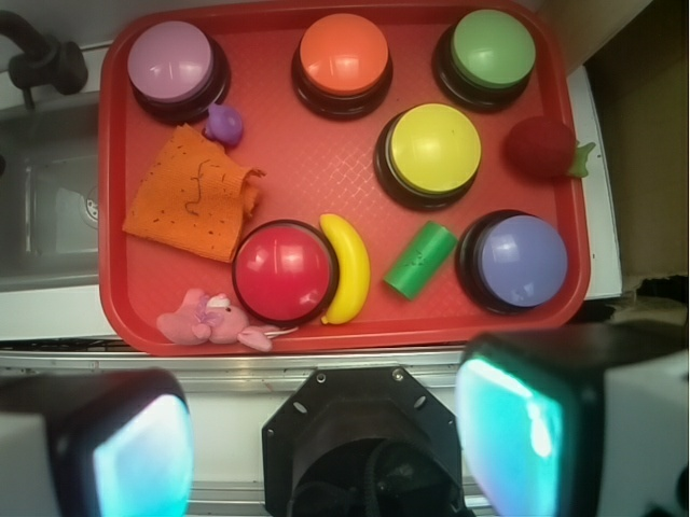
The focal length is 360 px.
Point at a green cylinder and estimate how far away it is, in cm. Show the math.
Location: (422, 259)
Edge pixels: (396, 291), (447, 228)
Apparent span = sqrt((447 - 396)^2 + (291 - 228)^2) = 81 px
Actual span: about 6.2 cm
Depth = focal length * actual span / apparent span = 360 * 6.2 / 81 = 27.6 cm
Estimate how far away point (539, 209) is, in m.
0.304
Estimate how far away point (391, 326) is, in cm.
29.0
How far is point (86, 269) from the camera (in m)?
0.295
